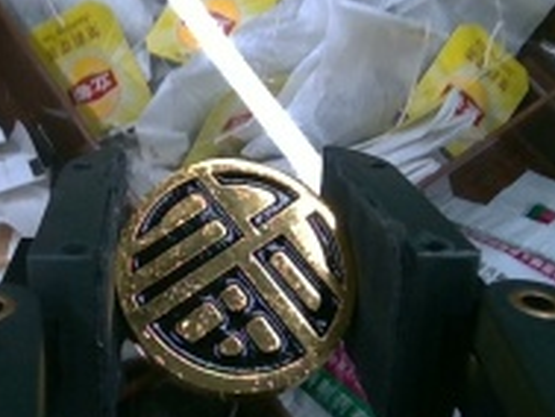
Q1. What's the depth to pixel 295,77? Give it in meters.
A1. Approximately 0.143 m

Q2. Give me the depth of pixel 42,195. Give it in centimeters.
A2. Approximately 13.4 cm

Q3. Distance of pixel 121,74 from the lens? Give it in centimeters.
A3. Approximately 15.2 cm

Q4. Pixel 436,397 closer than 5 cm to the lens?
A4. Nope

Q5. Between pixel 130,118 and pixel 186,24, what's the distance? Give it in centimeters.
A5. Approximately 2.7 cm

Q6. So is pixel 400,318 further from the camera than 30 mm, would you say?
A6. Yep

